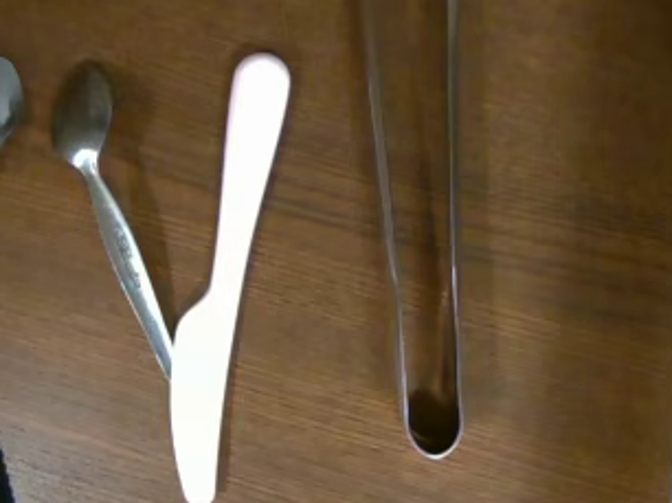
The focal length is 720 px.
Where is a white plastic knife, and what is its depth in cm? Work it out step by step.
Position in the image: (205, 330)
Edge pixels: (182, 483), (262, 53)
Size in the image = √((262 - 182)² + (483 - 53)²) = 437 px
True size ≈ 17.0 cm
Distance from the camera = focal length × true size / size in the image = 720 × 17.0 / 437 = 28.0 cm
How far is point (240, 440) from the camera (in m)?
0.28
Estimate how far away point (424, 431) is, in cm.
27.1
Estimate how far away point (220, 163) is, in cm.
28.0
